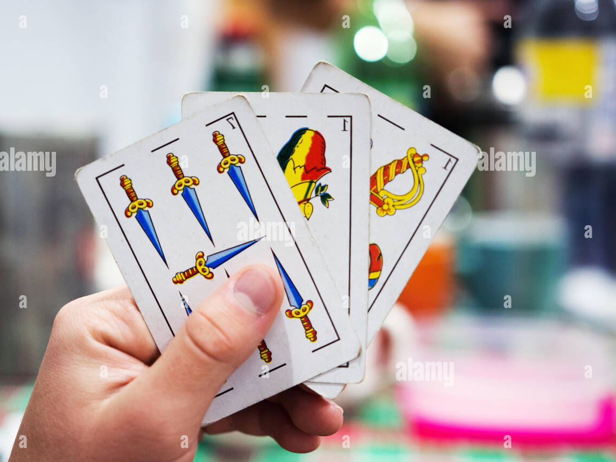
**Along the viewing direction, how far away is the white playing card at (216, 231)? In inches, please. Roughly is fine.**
10

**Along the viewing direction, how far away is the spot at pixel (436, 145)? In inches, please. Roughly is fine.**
11

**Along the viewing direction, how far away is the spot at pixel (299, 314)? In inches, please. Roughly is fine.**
10

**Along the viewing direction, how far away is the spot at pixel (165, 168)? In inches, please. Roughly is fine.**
10

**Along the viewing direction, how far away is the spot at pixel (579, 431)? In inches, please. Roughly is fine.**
14

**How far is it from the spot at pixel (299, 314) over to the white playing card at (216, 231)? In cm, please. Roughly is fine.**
4

